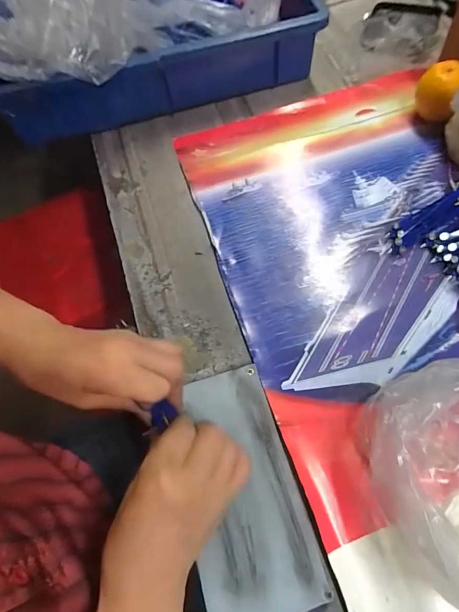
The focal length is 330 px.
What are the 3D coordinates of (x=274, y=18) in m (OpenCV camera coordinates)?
(0.064, -0.357, 0.462)

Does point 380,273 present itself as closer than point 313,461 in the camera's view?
No

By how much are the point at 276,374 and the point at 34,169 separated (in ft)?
5.630

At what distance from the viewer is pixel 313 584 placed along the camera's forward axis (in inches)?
8.72

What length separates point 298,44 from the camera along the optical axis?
45.7 centimetres

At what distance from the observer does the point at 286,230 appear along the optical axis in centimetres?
39.2

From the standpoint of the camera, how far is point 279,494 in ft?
0.835

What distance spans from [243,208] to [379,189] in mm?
166

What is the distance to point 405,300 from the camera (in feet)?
1.082

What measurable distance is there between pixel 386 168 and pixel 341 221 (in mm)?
101

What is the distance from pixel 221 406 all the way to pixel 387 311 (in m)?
0.192

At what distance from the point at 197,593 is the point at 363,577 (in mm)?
308

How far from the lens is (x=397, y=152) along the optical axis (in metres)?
0.425

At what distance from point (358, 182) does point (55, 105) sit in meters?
0.380

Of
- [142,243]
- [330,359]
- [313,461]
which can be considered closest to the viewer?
[313,461]

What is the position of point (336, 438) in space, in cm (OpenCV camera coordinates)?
(9.7, 12.0, 27.6)

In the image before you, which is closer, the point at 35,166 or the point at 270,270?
the point at 270,270

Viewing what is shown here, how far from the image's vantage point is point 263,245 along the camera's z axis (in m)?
0.385

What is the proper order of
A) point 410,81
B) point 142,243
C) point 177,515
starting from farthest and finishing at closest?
point 410,81, point 142,243, point 177,515

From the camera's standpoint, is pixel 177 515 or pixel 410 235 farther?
pixel 410 235

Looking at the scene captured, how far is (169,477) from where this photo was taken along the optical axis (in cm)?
21.0

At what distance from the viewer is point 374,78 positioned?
49.5 centimetres

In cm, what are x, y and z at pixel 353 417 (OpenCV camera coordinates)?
(11.4, 10.2, 28.0)
